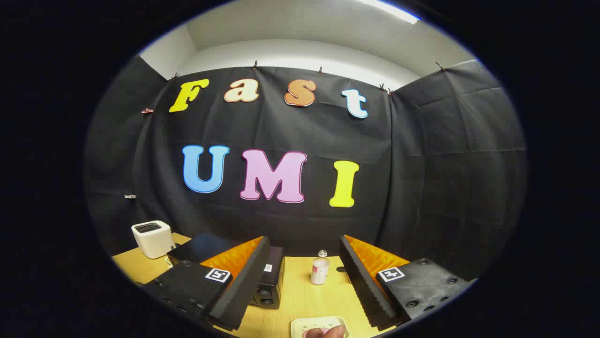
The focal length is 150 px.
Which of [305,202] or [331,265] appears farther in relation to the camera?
[305,202]

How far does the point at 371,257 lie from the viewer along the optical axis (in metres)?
0.09

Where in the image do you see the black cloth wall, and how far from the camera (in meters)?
(422, 178), 0.714 meters

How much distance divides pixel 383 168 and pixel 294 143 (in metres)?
0.60

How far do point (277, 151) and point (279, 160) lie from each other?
2.24 inches

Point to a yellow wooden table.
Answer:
(295,300)

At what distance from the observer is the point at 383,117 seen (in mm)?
931

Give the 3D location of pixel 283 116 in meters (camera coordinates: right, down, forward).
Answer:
(-0.120, -0.386, 0.813)

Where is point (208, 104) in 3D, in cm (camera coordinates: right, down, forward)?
(-61.7, -51.8, 74.5)

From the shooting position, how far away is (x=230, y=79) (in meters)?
0.77

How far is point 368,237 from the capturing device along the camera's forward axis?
884 millimetres

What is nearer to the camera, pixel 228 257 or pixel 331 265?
pixel 228 257

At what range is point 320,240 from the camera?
0.83 m

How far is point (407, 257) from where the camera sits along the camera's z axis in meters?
0.67

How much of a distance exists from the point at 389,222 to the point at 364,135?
0.67 meters

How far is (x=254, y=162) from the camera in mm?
796

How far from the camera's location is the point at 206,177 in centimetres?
75.8

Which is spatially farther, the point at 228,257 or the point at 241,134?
the point at 241,134

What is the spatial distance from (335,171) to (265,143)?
0.43 metres
